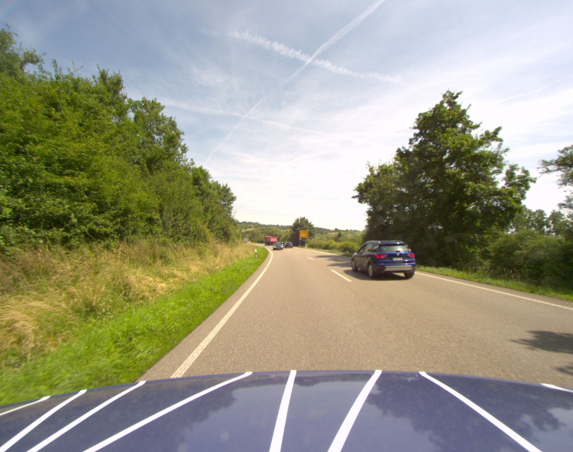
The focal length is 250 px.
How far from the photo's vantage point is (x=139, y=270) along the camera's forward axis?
31.8 feet

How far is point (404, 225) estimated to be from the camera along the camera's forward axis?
19642 mm

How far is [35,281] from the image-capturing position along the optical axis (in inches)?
261

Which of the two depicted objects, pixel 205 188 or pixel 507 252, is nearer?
pixel 507 252

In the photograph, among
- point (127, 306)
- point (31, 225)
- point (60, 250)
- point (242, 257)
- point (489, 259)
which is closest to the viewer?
point (127, 306)

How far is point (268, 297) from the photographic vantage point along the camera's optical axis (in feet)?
24.7

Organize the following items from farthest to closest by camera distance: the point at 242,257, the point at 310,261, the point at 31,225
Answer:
1. the point at 242,257
2. the point at 310,261
3. the point at 31,225

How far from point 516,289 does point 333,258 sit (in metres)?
15.8

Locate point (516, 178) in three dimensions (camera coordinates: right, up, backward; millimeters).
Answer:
(11963, 2438, -12905)

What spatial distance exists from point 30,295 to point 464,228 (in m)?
17.3

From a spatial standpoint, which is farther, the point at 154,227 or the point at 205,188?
the point at 205,188

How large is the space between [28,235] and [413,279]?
1084cm

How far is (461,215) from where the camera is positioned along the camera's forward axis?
14046 millimetres

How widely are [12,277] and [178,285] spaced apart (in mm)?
4559

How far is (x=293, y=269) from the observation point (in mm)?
15143

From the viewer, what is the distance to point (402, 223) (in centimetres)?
2000

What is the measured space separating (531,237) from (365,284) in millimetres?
36306

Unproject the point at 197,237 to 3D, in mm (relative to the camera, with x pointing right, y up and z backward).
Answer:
(-6410, -867, -18382)

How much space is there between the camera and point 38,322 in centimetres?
445

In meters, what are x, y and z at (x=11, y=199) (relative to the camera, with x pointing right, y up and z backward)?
(-7.13, 0.65, -6.83)

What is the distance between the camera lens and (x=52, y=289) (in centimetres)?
611

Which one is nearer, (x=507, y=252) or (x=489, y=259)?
(x=507, y=252)

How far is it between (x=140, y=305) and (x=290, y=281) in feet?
18.7
